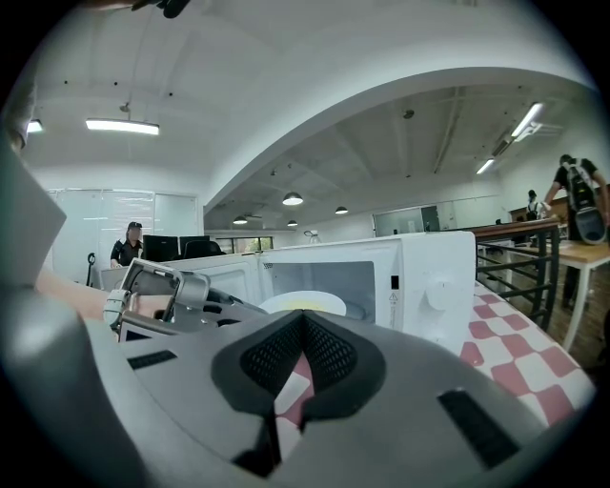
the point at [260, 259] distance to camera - 37.3 centimeters
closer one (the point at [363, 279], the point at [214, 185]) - The point at [363, 279]
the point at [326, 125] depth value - 115.2 centimeters
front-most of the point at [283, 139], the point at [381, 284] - The point at [381, 284]
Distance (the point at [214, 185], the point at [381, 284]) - 328.1 centimeters
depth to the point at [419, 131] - 218.4 centimeters
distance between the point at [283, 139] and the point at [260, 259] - 149.2 centimeters
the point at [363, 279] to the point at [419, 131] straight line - 385.4 centimeters
